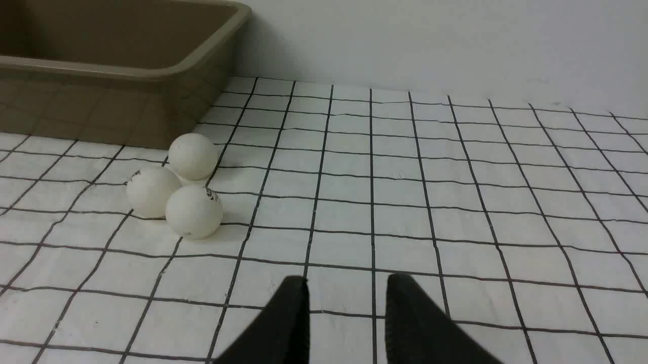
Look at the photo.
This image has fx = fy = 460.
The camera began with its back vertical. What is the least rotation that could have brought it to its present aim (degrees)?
36
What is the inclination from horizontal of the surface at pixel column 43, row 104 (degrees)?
76
